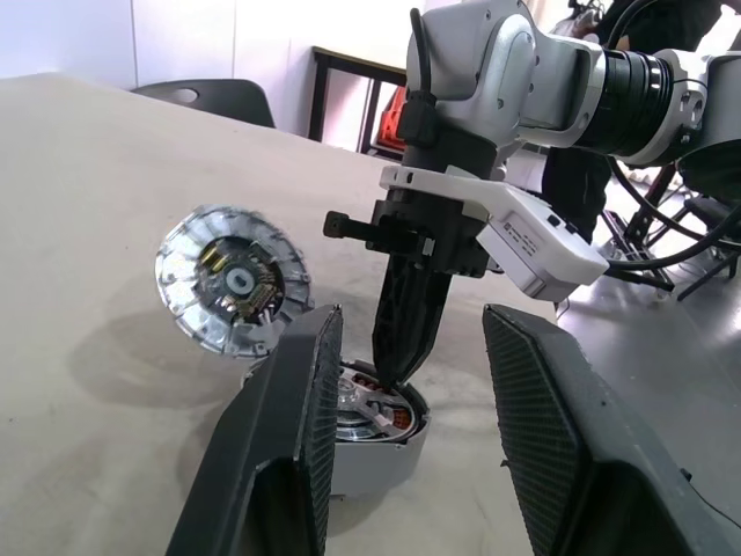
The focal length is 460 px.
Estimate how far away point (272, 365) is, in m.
0.074
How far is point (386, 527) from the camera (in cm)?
19.3
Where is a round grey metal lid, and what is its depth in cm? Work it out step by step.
Pixel: (233, 277)
Edges: (182, 329), (280, 231)
Size in pixels = √((280 − 182)² + (329 − 231)²) = 139 px
True size ≈ 6.8 cm
Distance from the camera = focal length × true size ÷ size in pixels = 460 × 6.8 ÷ 139 = 22.5 cm
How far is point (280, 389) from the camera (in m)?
0.069
